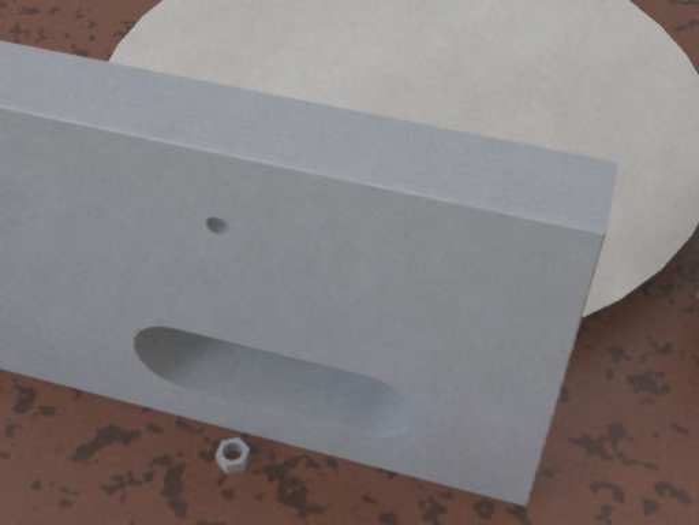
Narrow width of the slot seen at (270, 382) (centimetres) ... 3.2
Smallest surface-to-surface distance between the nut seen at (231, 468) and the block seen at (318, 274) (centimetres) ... 0.5
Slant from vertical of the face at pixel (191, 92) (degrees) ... 90
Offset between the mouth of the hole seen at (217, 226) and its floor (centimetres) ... 0.3
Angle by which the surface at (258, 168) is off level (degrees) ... 89
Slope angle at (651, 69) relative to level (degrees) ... 13
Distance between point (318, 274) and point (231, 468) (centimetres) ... 9.3
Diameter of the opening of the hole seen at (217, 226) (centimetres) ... 0.6
